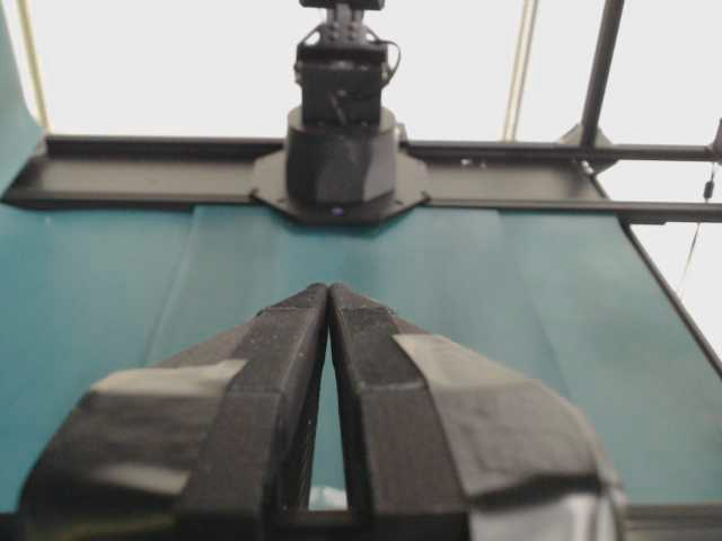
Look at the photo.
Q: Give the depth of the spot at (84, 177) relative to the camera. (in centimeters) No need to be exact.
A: 88 cm
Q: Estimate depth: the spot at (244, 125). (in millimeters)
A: 1496 mm
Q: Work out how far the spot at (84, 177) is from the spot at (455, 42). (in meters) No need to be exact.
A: 0.84 m
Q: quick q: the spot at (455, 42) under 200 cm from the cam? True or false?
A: true
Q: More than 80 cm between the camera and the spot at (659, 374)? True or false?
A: false
